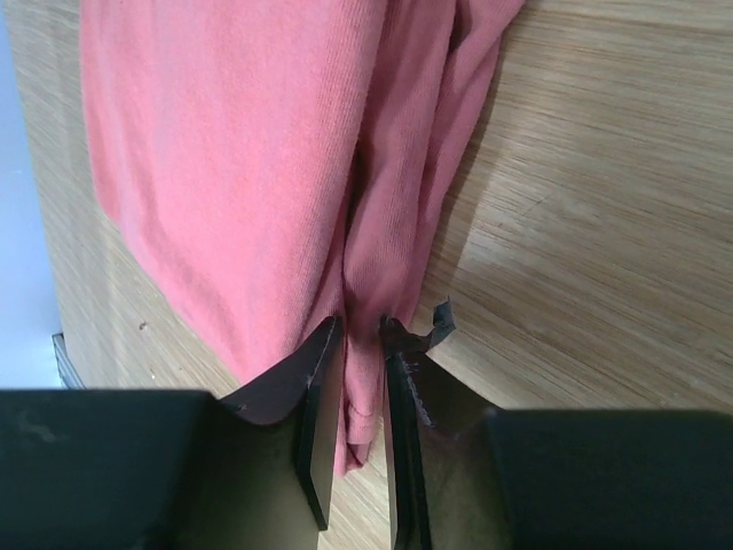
(1) Which is nearer in depth, pixel x=112, y=18 or pixel x=56, y=119?
Solution: pixel x=112, y=18
(2) Find out if pixel x=289, y=130 is farther than 7 inches from the camera
Yes or no?
Solution: no
(3) does pixel x=180, y=77 sit further than 2.8 inches away from the lens
Yes or no?
Solution: yes
(4) Would you say pixel x=219, y=533 or pixel x=414, y=85 is farther from the camera?
Solution: pixel x=414, y=85
(5) How much is the distance from pixel x=56, y=119 to pixel x=180, y=77 (inches)? Number only.
Solution: 13.5
(6) Say the depth of pixel x=291, y=93. (Unit: inches) Number only.
Solution: 4.8
(7) How far does pixel x=112, y=18 sit from pixel x=414, y=85 (inches)? Number only.
Solution: 7.6
